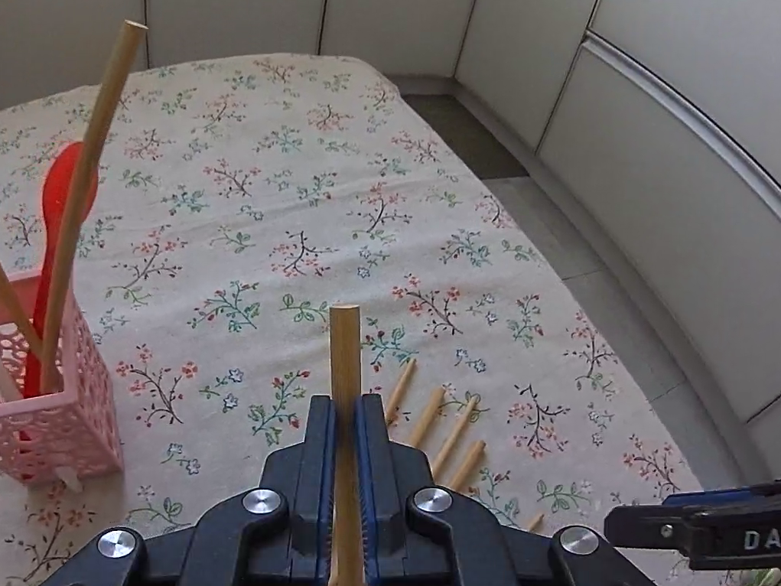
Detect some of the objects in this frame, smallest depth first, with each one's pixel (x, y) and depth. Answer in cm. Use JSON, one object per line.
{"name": "red spoon", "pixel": [59, 176], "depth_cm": 18.3}
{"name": "dark floor mat", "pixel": [483, 154], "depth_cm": 112.6}

